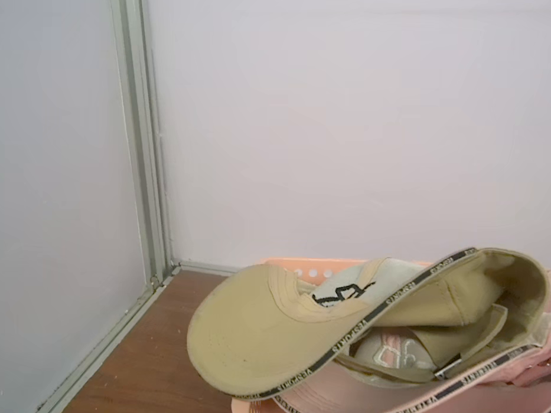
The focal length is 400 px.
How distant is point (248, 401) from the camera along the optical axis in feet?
0.76

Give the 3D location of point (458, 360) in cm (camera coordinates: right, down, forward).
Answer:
(11.6, 9.3, 25.0)

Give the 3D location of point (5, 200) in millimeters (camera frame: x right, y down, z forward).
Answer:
(-227, -3, 322)

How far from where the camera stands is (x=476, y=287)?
9.96 inches

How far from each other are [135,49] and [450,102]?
1.164 ft

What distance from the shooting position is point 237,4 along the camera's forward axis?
46.7 cm

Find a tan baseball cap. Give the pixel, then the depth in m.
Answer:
(254, 333), 0.268 m

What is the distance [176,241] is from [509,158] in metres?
0.43

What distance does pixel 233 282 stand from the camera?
318 mm

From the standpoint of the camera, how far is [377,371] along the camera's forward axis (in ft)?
0.85

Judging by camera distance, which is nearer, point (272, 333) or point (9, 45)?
point (272, 333)

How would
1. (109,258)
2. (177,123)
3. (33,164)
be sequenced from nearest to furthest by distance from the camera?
(33,164) → (109,258) → (177,123)

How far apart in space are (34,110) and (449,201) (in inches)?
17.37

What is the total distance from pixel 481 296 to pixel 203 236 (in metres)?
0.39

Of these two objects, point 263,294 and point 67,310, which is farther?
point 67,310

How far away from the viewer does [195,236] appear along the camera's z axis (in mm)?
574

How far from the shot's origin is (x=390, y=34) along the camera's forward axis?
445 millimetres

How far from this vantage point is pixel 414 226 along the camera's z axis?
499 mm
